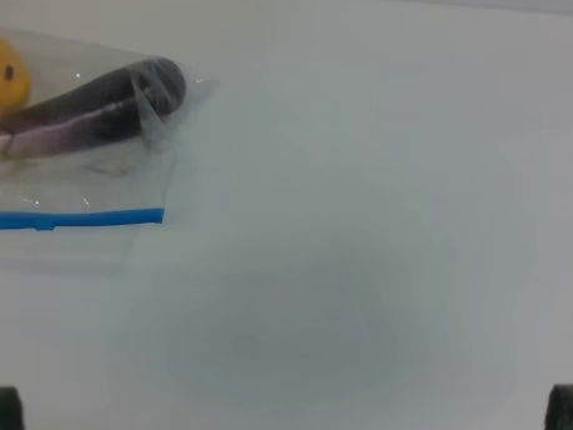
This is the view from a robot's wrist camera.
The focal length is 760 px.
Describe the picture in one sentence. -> A clear bag with a blue strip, holding a dark purple eggplant-like item and something yellow, lies at the left of a plain whitish surface.
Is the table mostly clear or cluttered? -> The table is mostly clear.
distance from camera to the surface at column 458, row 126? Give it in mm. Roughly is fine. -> 583
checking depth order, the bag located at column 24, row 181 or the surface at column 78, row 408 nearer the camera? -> surface at column 78, row 408
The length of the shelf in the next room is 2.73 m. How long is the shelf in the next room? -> 2.73 m
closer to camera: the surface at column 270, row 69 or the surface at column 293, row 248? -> surface at column 293, row 248
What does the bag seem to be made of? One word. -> Plastic
